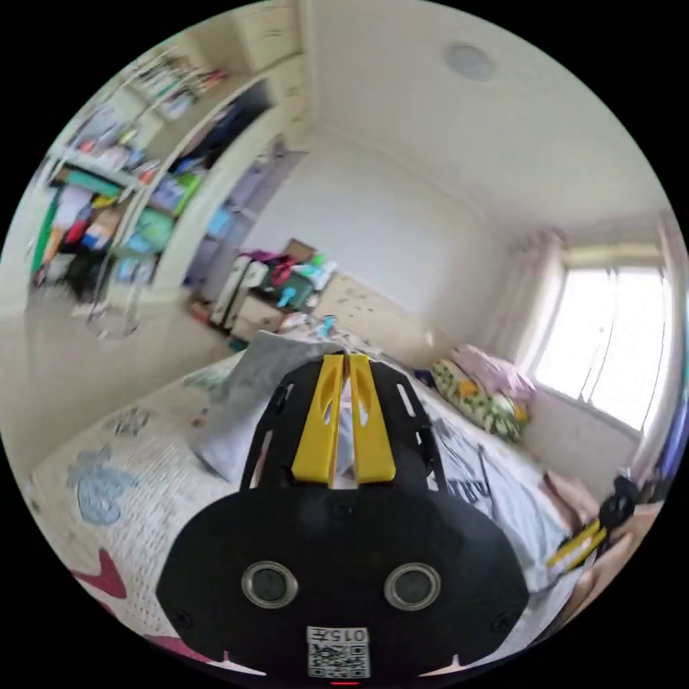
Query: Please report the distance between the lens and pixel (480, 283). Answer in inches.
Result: 95.2 inches.
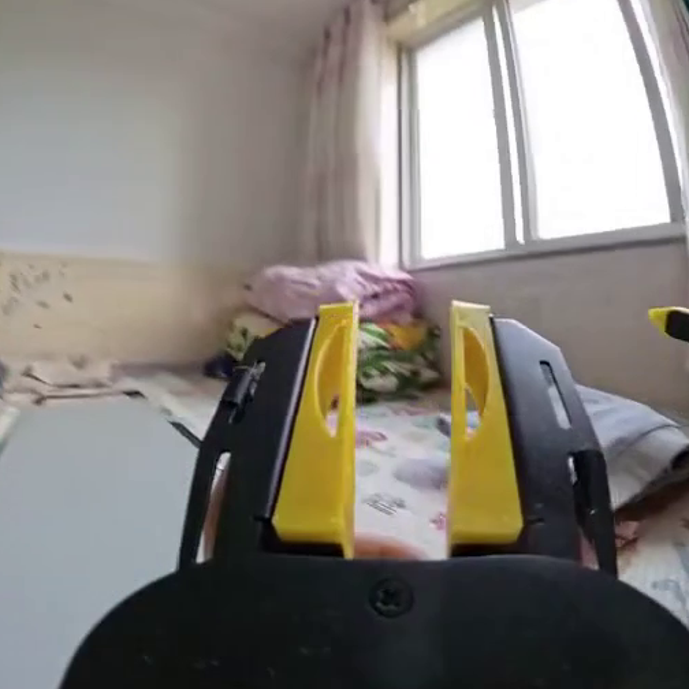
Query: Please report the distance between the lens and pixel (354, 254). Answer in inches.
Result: 87.6 inches.
